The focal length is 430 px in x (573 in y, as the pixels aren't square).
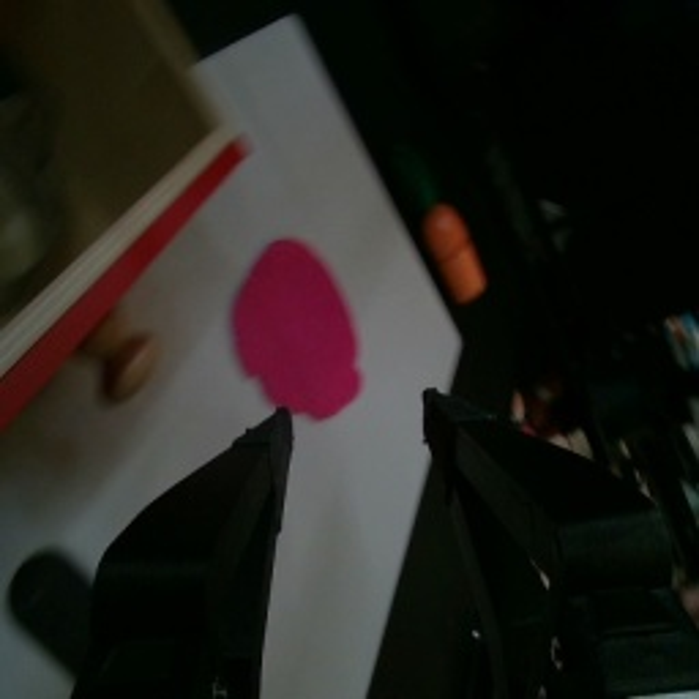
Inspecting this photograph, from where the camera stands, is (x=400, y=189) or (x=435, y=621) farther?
(x=400, y=189)

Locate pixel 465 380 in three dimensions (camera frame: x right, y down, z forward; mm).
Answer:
(95, 18, 349)

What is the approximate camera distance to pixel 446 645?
0.266 meters

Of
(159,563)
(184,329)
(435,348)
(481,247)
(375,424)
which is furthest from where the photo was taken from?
(481,247)

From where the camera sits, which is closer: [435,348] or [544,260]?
[435,348]

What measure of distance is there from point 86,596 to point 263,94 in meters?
0.211

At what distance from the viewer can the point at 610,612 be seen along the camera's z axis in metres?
0.072

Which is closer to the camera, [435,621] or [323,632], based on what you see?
[323,632]

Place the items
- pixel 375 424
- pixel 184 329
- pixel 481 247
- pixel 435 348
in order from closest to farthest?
pixel 184 329, pixel 375 424, pixel 435 348, pixel 481 247

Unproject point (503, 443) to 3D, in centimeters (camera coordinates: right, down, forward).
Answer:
(3.8, 1.7, 10.5)

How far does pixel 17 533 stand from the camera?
0.133m

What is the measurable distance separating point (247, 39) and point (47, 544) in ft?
0.727

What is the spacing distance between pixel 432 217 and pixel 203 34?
0.604 ft

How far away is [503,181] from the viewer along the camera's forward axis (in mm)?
497

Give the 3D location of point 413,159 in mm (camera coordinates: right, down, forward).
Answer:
(49, -110, 327)

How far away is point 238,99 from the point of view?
0.778ft

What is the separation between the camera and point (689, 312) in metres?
0.598

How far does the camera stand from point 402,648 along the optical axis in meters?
0.239

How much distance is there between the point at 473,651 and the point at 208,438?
213mm

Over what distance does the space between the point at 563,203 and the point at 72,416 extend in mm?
630

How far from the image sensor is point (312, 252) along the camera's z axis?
25.2cm

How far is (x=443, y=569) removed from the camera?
280 millimetres
